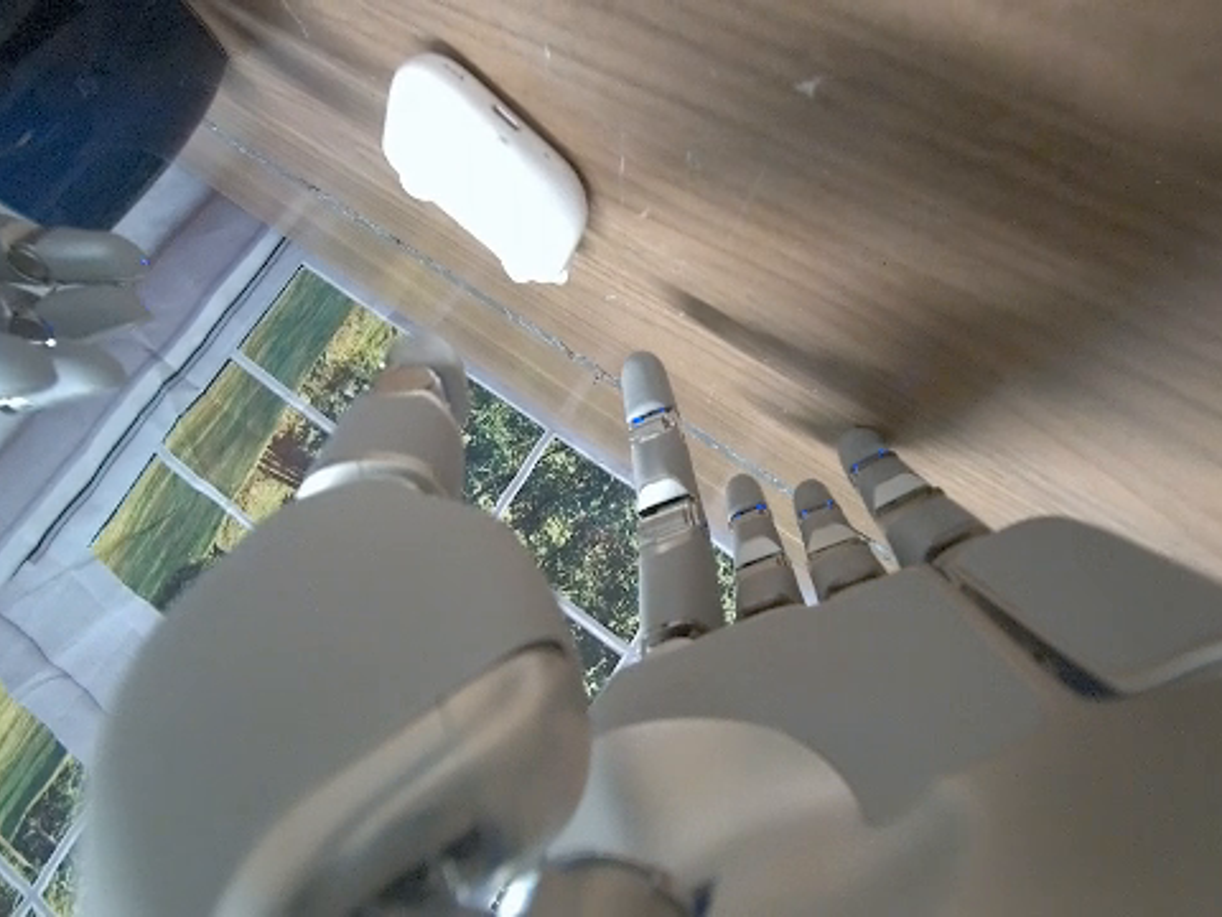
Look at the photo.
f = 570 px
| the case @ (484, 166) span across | 3.5 centimeters |
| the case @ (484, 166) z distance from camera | 15.6 centimeters |
